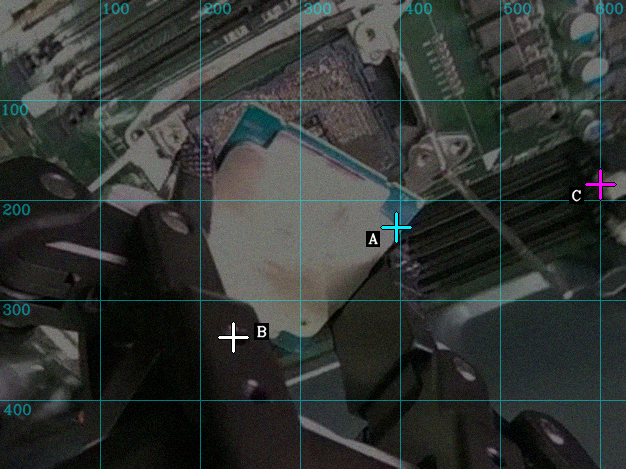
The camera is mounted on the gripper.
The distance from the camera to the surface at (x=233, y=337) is 86 mm.
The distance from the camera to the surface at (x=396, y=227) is 148 mm.
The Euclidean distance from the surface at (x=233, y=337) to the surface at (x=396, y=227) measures 71 mm.
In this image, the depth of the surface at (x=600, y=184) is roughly 227 mm.
